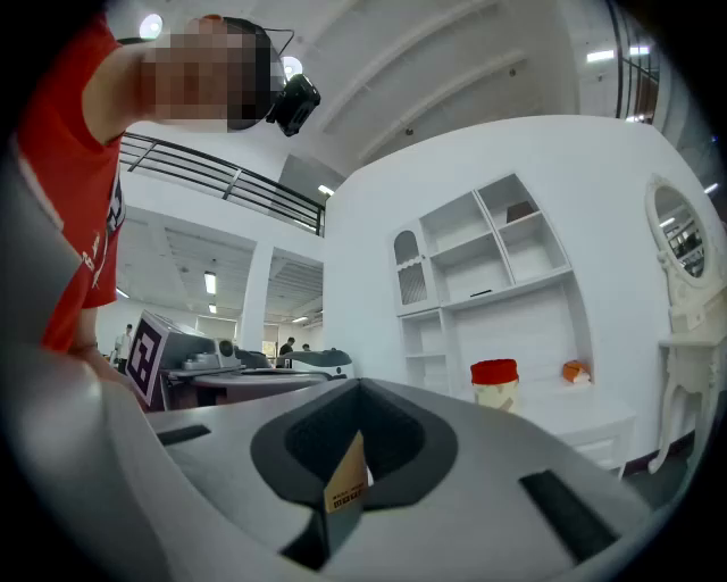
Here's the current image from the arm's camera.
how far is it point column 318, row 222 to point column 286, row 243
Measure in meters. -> 0.915 meters
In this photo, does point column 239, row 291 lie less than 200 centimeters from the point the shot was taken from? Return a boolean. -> False
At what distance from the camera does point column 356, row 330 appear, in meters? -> 1.659 meters
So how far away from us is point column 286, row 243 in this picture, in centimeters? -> 207.8 centimeters
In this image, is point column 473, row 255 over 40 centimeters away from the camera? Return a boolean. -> True
